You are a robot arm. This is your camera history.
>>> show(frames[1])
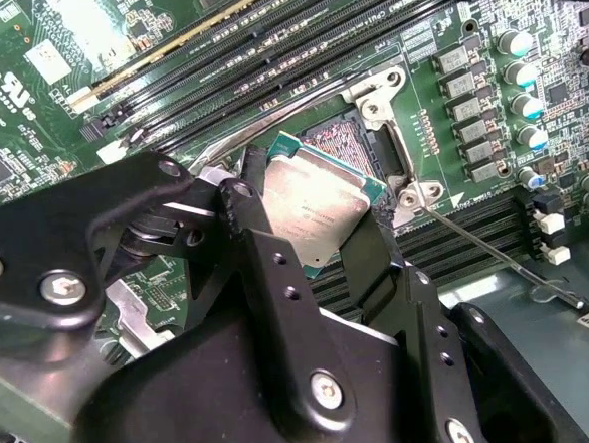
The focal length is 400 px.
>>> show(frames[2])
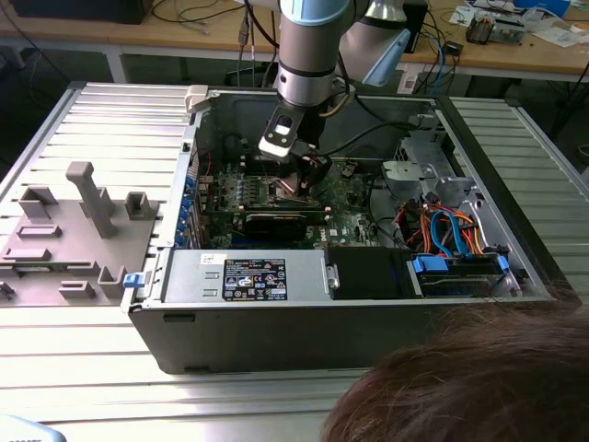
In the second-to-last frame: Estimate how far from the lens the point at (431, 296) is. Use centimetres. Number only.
11.4

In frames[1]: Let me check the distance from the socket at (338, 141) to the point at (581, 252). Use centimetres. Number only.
14.0

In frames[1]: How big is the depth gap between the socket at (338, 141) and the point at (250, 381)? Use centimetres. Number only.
10.2

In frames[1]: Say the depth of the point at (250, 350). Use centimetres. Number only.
7.1

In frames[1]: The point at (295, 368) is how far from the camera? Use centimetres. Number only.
6.3

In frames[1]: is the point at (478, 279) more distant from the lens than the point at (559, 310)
yep

